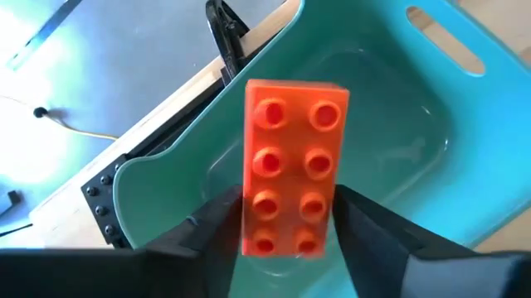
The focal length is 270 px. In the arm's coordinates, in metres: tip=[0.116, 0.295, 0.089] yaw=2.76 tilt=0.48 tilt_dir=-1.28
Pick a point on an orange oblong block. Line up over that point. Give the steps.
Orange oblong block: at (295, 169)
Spot straight below the gripper: (292, 198)
Offset right in the image ~ 0.006 m
Offset up in the image ~ 0.013 m
Image right, in the arm's axes = (cos(yaw), sin(yaw)) = (cos(2.76), sin(2.76)) = (-0.928, 0.372)
Image up, in the arm's axes = (-sin(yaw), cos(yaw)) = (-0.372, -0.928)
Move = offset right * image right + offset up * image up = 0.006 * (-0.928, 0.372) + 0.013 * (-0.372, -0.928) = (-0.010, -0.010) m
Goal = tip + move = (0.116, 0.295) + (-0.010, -0.010) = (0.106, 0.285) m
Distance to move = sqrt((-0.010)**2 + (-0.010)**2) = 0.014 m
Lined up before the move (within 0.02 m)? 0.014 < 0.02, so yes
